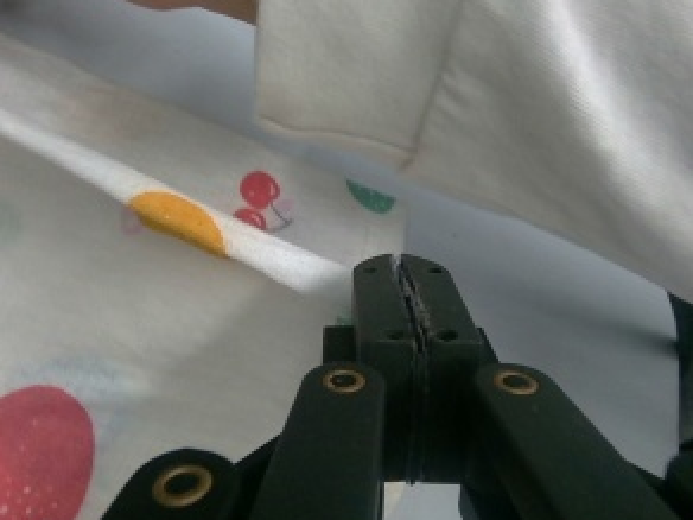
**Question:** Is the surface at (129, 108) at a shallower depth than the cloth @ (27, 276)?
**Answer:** No.

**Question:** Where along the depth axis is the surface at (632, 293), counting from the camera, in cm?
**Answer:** 24.2 centimetres.

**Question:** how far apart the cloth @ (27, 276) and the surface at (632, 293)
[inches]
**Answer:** 9.7 inches.

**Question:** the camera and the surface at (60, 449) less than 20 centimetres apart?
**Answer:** Yes.

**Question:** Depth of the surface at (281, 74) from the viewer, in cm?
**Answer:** 13.2 centimetres.

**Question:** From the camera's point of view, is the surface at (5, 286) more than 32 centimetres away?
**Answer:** No.

